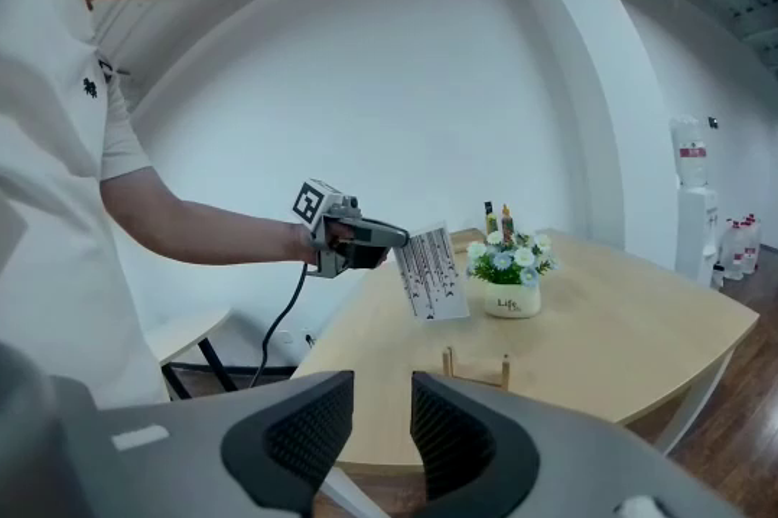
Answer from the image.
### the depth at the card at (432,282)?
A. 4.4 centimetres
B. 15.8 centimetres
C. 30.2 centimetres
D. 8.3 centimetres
C

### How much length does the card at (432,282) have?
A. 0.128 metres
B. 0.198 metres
A

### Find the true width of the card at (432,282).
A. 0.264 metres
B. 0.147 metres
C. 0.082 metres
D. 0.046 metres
C

